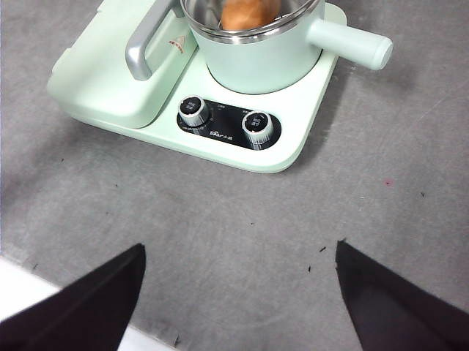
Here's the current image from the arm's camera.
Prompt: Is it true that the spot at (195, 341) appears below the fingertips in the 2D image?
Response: yes

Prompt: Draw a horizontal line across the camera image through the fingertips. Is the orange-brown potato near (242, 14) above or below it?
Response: above

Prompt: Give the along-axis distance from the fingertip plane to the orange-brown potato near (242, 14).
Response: ~290 millimeters

